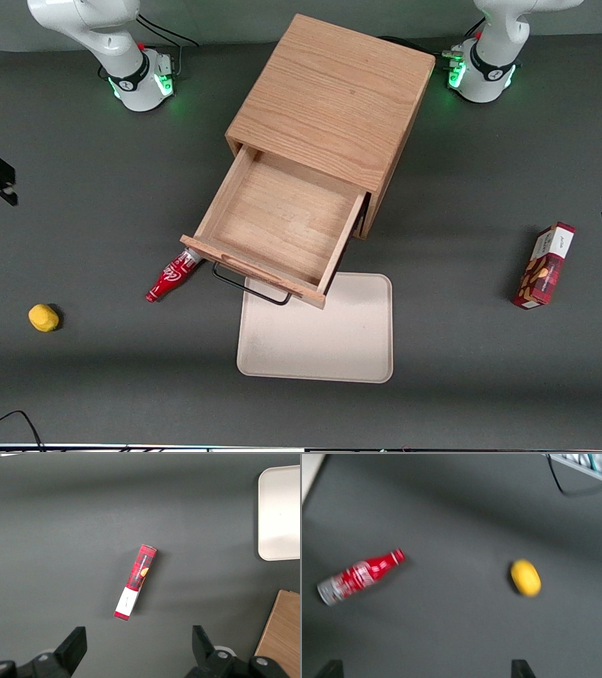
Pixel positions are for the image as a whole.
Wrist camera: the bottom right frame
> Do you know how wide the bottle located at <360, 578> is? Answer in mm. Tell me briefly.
About 54 millimeters.
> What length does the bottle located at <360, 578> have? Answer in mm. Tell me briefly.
194 millimeters end to end.
